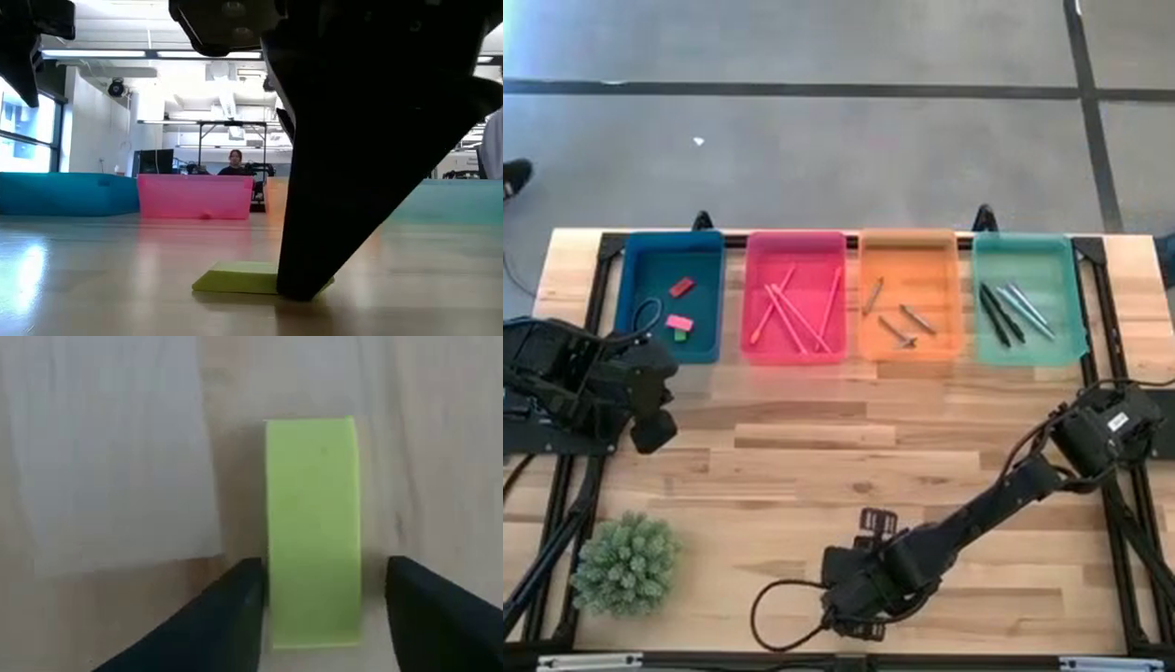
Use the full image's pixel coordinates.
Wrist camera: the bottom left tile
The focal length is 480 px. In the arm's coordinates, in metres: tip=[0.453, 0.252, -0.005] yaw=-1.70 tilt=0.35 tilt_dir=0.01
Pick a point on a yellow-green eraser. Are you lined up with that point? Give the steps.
Yellow-green eraser: at (314, 525)
Spot straight below the gripper: (328, 576)
Gap right in the image ≈ -0.004 m
Gap up in the image ≈ 0.013 m
Image right, in the arm's axes = (cos(yaw), sin(yaw)) = (cos(-1.70), sin(-1.70)) = (-0.129, -0.992)
Image up, in the arm's axes = (-sin(yaw), cos(yaw)) = (0.992, -0.129)
Move = gap right × image right + gap up × image up = -0.004 × (-0.129, -0.992) + 0.013 × (0.992, -0.129) = (0.013, 0.002) m
New position = tip + move = (0.453, 0.252) + (0.013, 0.002) = (0.466, 0.254) m
Length of the move = √(0.013² + 0.002²) = 0.013 m
Lined up (within 0.02 m)? 0.013 < 0.02, so yes
